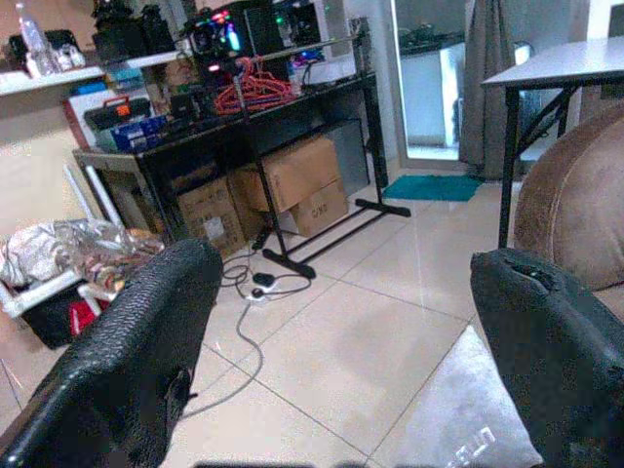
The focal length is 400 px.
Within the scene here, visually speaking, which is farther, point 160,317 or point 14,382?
point 14,382

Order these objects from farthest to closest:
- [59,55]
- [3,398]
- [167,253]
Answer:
[59,55]
[3,398]
[167,253]

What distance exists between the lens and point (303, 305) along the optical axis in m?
1.53

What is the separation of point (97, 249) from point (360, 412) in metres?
1.00

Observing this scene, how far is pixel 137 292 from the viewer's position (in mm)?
70

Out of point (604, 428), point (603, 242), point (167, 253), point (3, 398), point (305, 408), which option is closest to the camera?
point (604, 428)

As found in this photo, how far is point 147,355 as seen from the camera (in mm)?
63

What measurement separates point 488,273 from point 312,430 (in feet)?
3.59

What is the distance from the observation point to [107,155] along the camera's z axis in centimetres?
147.4

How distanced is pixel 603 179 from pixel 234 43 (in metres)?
1.46

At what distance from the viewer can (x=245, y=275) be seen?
181.6cm

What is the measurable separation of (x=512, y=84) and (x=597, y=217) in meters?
0.47

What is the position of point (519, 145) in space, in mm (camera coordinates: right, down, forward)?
(597, -261, 1181)

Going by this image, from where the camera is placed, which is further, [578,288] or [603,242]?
[603,242]

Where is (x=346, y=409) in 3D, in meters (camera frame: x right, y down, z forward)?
(0.078, 0.482, 1.086)

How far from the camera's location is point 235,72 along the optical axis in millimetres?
1448

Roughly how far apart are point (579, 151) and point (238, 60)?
1143 mm

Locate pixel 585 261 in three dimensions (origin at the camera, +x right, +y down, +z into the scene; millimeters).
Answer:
(506, 54, 753)

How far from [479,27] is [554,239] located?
1.44 meters

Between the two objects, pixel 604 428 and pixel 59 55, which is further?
pixel 59 55

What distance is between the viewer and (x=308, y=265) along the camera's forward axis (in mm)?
1709

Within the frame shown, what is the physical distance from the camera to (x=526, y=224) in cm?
77.4

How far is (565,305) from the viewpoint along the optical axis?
0.226 feet
